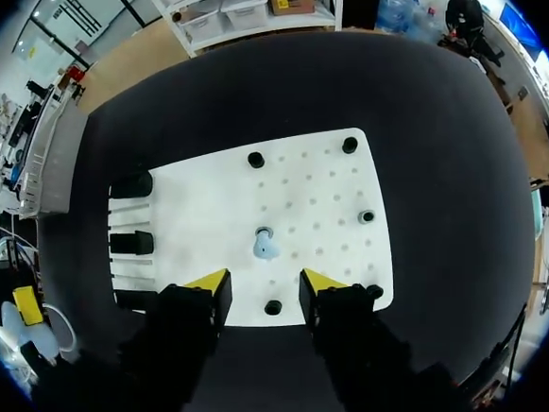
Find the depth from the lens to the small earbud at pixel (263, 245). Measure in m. ~0.125 m
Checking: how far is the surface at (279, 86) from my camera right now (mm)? ~186 mm
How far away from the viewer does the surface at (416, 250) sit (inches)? ~5.6 in
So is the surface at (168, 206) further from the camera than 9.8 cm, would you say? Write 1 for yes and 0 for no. 1
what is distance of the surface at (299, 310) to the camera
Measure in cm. ~14.4 cm
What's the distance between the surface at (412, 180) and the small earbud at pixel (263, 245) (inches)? ~5.7 in
